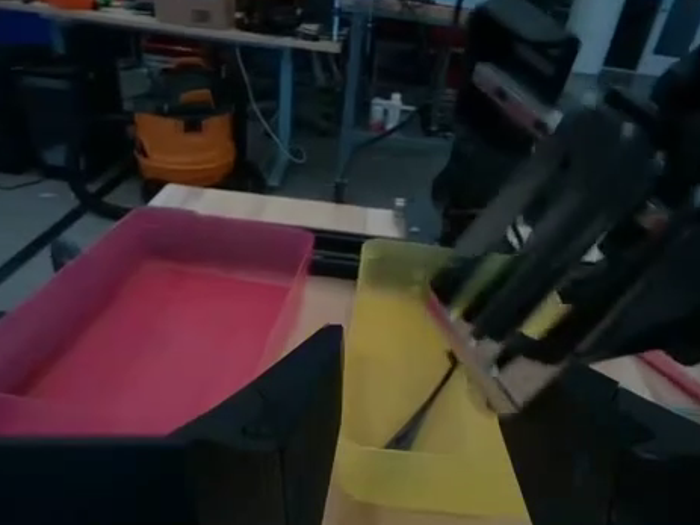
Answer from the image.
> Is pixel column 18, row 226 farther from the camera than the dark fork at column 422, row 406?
yes
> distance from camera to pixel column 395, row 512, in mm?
Depth: 323 millimetres.
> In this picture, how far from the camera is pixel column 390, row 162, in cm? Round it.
Estimated at 293 centimetres.
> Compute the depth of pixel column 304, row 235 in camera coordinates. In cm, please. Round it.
About 49 centimetres from the camera.
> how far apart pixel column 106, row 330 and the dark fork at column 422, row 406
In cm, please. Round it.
That's roughly 28 centimetres.
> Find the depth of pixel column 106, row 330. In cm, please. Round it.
Roughly 45 centimetres.
